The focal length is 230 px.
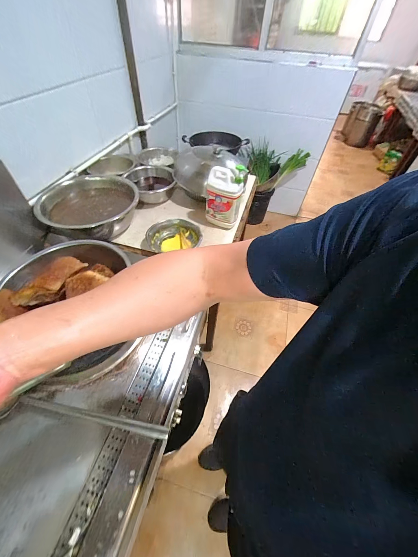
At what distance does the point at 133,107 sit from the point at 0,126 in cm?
80.8

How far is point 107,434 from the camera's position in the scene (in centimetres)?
56.6

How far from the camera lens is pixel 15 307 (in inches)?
23.18

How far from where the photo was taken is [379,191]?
0.200m

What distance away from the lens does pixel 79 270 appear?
24.72 inches

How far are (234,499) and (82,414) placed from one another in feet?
1.272

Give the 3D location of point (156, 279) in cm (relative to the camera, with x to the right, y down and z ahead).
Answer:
(-6.2, 0.1, 26.8)

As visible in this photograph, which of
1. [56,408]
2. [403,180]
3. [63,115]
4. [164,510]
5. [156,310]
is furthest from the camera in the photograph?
[63,115]

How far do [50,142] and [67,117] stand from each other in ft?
0.757

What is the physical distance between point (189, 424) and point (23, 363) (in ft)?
3.294

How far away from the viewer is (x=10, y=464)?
1.763ft

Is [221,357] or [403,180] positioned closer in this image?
[403,180]

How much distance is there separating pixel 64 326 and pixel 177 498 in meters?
1.231

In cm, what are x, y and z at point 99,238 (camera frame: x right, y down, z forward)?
(-44.6, -16.4, 92.6)

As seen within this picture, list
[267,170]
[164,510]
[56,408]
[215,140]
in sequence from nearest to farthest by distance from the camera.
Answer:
[56,408] → [164,510] → [215,140] → [267,170]

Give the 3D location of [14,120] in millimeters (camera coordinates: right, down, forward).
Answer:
(-1115, -903, 1297)

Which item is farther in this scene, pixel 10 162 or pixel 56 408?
pixel 10 162

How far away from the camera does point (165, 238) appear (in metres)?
0.993

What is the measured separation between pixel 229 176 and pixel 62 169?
57.42 inches

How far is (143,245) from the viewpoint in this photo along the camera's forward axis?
3.205 ft

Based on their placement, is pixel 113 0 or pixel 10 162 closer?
pixel 113 0

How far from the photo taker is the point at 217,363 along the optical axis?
1475mm

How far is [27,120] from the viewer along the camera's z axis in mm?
1320
